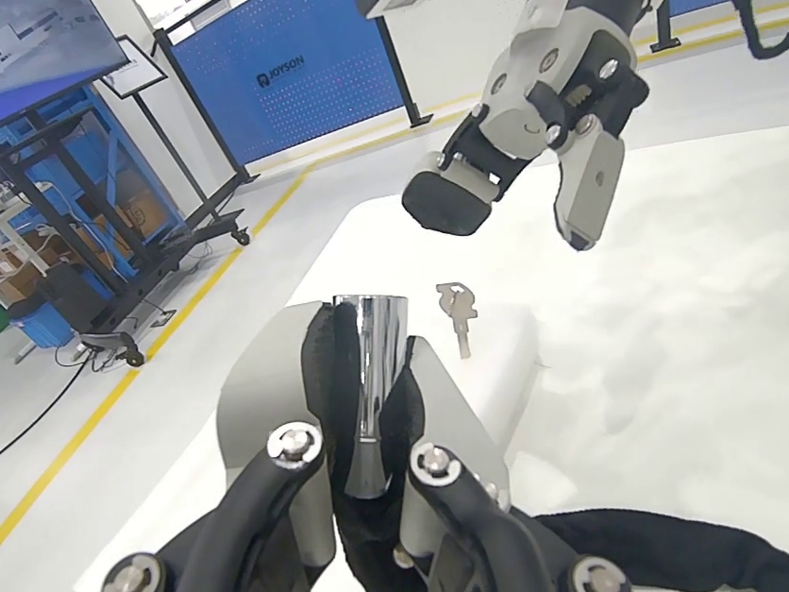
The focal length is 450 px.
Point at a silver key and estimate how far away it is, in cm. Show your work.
Position in the image: (457, 301)
Edges: (453, 282), (469, 357)
Size in the image = sqrt((469 - 453)^2 + (357 - 282)^2) = 77 px
True size ≈ 5.4 cm
Depth = focal length * true size / size in the image = 450 * 5.4 / 77 = 31.6 cm
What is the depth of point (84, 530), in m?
1.348
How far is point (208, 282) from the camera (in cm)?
237.4
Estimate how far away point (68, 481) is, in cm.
157.6
